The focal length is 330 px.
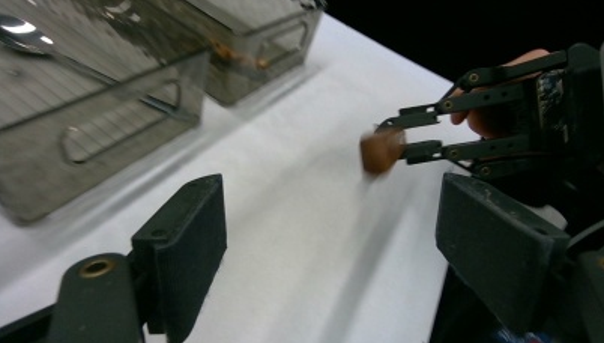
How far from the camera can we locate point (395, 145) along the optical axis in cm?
21.1

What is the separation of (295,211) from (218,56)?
148mm

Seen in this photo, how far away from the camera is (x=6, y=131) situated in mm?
148

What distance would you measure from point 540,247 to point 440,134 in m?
0.359

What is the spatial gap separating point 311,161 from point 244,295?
5.40 inches

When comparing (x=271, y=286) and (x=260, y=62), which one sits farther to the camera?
(x=260, y=62)

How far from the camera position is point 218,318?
192mm

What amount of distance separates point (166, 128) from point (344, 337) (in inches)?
7.64

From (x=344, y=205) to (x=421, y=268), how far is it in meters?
0.079

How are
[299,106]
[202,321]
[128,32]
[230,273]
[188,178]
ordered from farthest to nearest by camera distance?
[299,106], [128,32], [188,178], [230,273], [202,321]

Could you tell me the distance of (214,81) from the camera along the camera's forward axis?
0.302 meters

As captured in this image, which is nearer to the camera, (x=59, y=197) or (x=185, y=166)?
(x=59, y=197)

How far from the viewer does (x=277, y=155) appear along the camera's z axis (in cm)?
29.4

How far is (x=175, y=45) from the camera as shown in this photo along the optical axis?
26.1 cm

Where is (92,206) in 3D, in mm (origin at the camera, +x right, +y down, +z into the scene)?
(-137, 23, 214)

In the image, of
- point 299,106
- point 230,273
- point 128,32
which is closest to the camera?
point 230,273

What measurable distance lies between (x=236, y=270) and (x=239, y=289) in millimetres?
13

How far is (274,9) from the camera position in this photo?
0.392 metres

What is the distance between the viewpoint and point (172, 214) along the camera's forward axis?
0.076 meters

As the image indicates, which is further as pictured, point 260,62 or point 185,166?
point 260,62

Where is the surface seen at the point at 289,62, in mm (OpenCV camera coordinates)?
(-14, -122, 366)

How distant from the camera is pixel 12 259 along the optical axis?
182 mm

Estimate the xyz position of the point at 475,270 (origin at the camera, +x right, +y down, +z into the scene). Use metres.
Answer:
(0.045, 0.025, 0.083)
